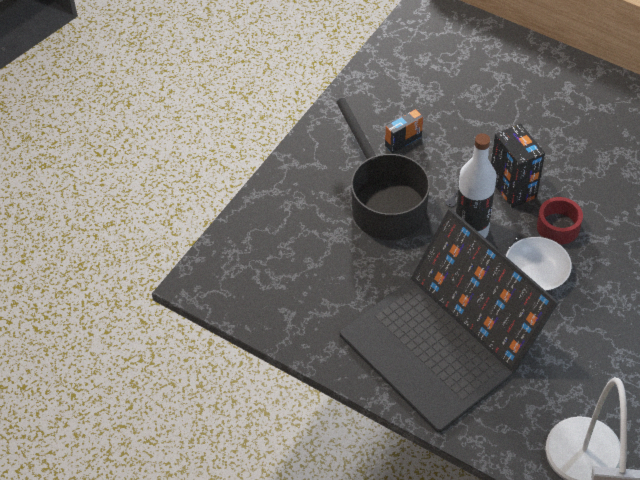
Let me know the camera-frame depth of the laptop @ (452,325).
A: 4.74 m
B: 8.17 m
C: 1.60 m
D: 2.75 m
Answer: D
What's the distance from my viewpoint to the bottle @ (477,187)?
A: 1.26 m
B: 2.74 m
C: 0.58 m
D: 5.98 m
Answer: B
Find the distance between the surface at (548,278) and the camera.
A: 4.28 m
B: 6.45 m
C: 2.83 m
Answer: C
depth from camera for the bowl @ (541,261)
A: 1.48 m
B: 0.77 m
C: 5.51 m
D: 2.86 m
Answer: D
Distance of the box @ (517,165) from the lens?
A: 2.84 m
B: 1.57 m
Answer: A
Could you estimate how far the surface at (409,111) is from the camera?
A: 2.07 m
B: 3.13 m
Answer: B
